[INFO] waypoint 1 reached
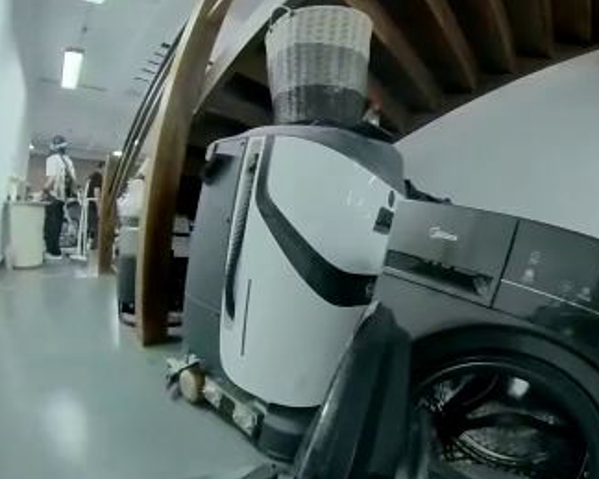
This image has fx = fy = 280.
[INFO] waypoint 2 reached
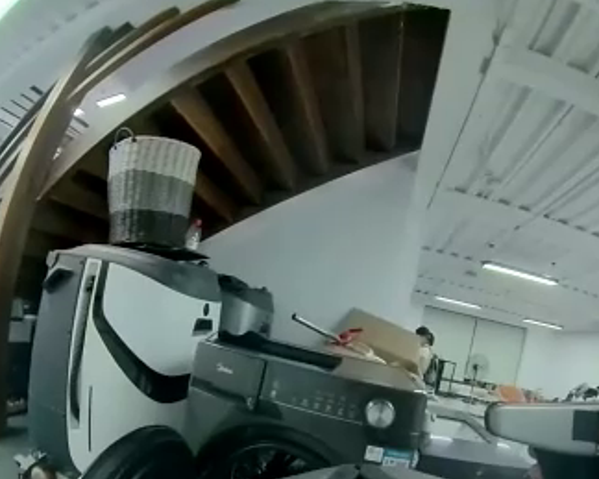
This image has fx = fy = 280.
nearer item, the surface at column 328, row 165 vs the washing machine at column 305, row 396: the washing machine at column 305, row 396
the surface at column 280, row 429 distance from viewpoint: 0.54 m
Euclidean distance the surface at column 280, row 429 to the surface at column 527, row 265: 4.58 m
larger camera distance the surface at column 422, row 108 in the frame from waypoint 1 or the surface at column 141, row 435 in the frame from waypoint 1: the surface at column 422, row 108 in the frame from waypoint 1
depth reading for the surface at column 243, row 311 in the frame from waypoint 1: 0.81 m
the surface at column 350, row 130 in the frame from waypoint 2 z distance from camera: 1.89 m
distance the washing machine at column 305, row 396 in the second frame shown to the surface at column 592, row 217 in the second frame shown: 3.37 m
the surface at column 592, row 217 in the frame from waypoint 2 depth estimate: 2.02 m
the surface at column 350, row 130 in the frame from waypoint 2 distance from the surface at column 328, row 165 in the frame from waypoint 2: 0.36 m
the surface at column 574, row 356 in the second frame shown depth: 4.12 m
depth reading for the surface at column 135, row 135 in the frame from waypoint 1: 2.10 m
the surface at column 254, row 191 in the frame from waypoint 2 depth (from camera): 2.14 m
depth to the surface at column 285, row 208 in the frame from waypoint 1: 0.78 m
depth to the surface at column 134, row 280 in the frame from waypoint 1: 1.60 m
